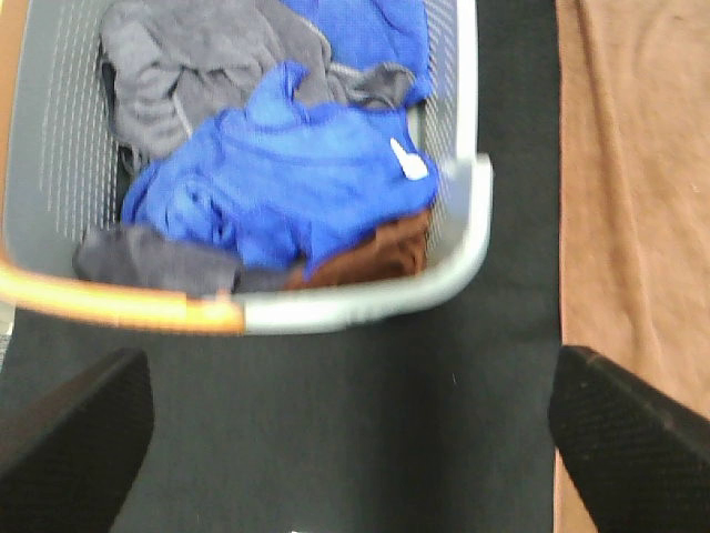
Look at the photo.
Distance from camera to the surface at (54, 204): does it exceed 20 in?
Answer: nope
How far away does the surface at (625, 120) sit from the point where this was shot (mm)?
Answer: 509 mm
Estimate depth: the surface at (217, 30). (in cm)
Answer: 42.0 cm
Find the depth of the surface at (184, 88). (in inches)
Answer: 16.3 in
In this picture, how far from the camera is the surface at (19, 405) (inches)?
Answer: 17.1 in
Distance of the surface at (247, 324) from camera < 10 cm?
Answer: nope
